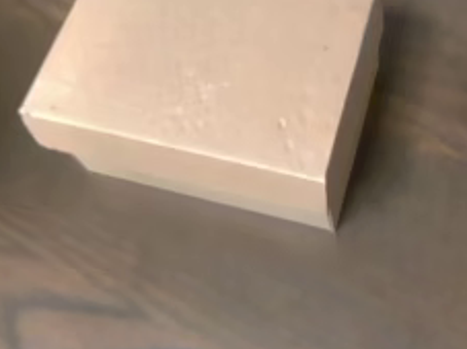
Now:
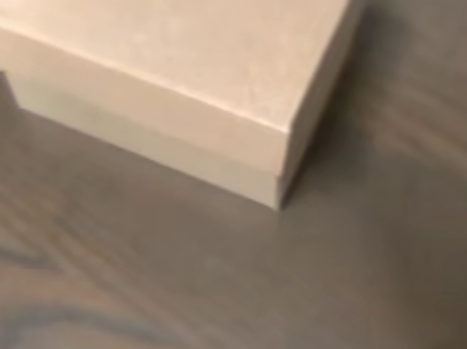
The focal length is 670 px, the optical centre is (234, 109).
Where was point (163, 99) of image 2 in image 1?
[208, 165]
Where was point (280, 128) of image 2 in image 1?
[317, 179]
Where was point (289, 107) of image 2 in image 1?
[322, 157]
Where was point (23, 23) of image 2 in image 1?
[74, 116]
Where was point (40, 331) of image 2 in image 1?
out of view
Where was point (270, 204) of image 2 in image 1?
[326, 226]
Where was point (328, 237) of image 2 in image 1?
[384, 249]
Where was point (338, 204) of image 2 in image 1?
[389, 216]
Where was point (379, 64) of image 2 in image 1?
[410, 69]
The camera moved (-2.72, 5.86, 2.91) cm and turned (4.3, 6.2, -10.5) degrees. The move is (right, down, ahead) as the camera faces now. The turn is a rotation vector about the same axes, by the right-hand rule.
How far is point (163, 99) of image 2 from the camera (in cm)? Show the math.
Match in image 1: (208, 165)
Lens distortion: small
Corrected for the turn = (208, 165) rotated by (-4.3, -6.2, 10.5) degrees = (120, 204)
Disparity in y = 204 − 99 = 105 px
Pixels from centre = 204 − 109 = 95 px
Depth = (focal length × move down − pixels from centre × move ahead) ÷ disparity = (670 × 5.86 − 95 × 2.91) ÷ 105 = (3926.2 − 276.45) ÷ 105 = 3649.75 ÷ 105 = 34.8 cm
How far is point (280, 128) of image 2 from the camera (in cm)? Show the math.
Match in image 1: (317, 179)
Lens distortion: small
Corrected for the turn = (317, 179) rotated by (-4.3, -6.2, 10.5) degrees = (226, 237)
Disparity in y = 237 − 128 = 109 px
Pixels from centre = 237 − 109 = 128 px
Depth = (focal length × move down − pixels from centre × move ahead) ÷ disparity = (670 × 5.86 − 128 × 2.91) ÷ 109 = (3926.2 − 372.48) ÷ 109 = 3553.72 ÷ 109 = 32.6 cm
